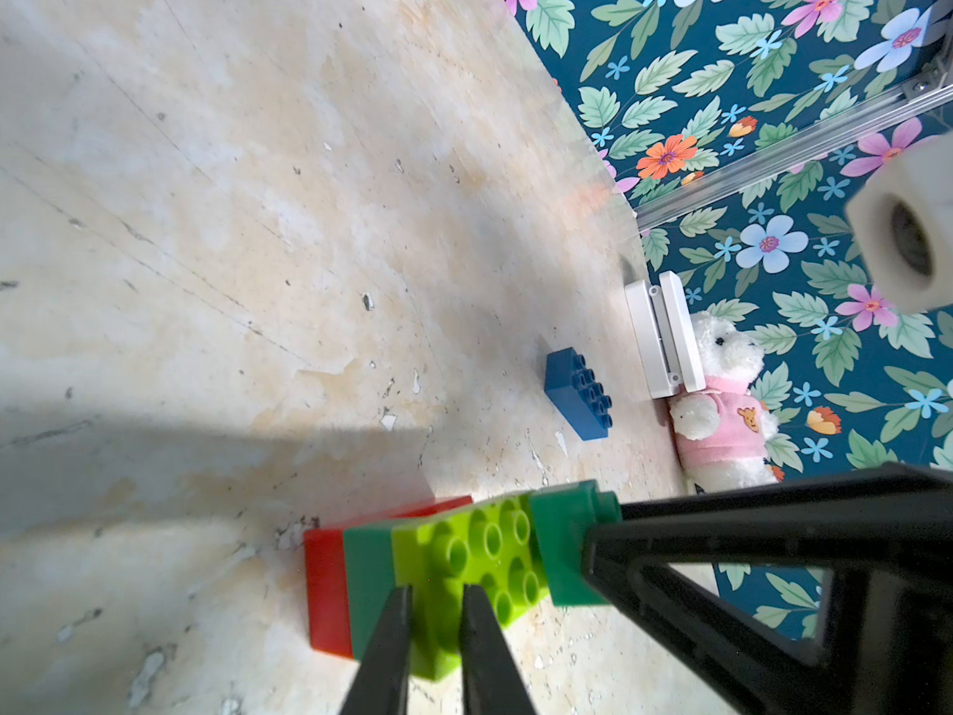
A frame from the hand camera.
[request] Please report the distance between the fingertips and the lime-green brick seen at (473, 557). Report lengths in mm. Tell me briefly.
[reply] The lime-green brick seen at (473, 557) is located 13 mm from the end effector's fingertips.
